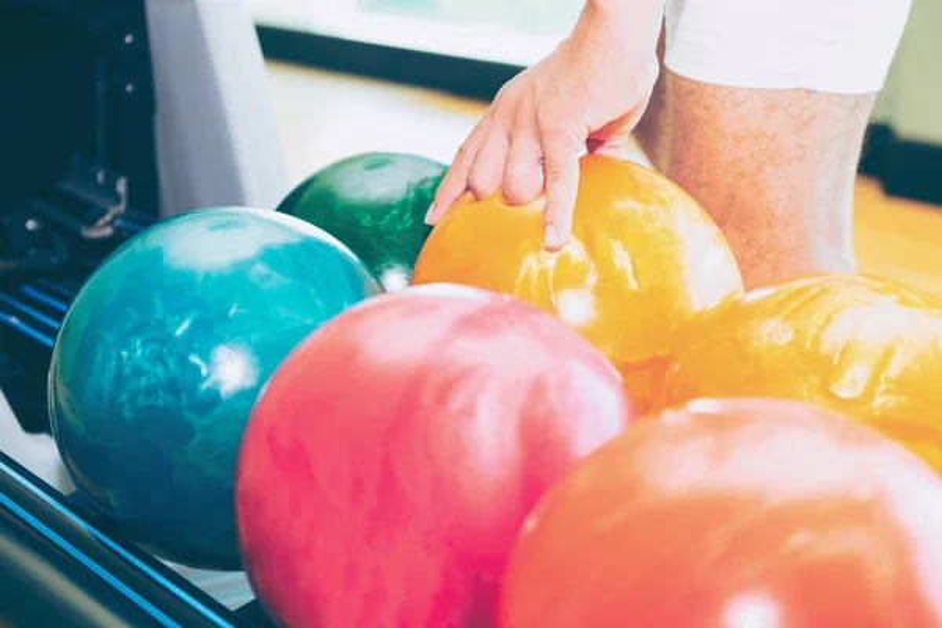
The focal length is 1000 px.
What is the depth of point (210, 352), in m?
0.821
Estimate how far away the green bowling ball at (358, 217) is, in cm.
108.9
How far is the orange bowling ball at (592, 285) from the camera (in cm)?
85.8
